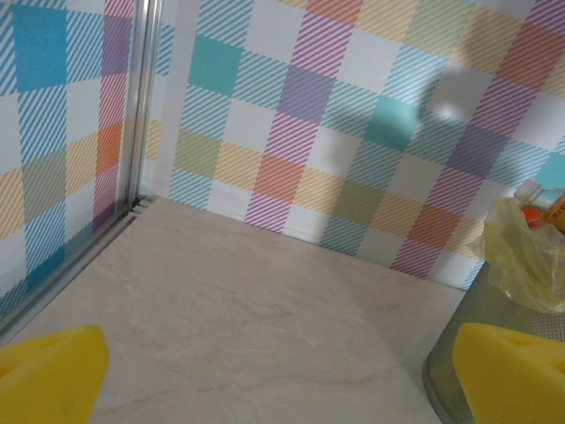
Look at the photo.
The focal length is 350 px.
**Question:** how far in front of the tool tip is the bin at [494, 305], along the approach
**Answer:** It's 26.6 cm.

**Question:** For alignment with the bin at [494, 305], would you move the gripper left or right?
**Answer:** Right for the bin at [494, 305].

